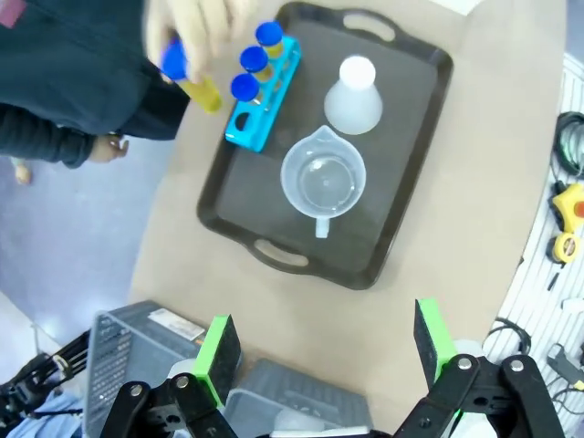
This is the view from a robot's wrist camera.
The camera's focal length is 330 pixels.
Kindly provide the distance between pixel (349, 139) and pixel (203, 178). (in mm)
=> 236
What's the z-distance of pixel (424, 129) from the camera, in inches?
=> 17.7
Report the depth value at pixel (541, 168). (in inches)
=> 17.3
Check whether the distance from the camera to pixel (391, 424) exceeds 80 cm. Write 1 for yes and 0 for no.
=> 0
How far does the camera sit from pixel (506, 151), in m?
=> 0.446
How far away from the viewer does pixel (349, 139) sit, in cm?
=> 47.5
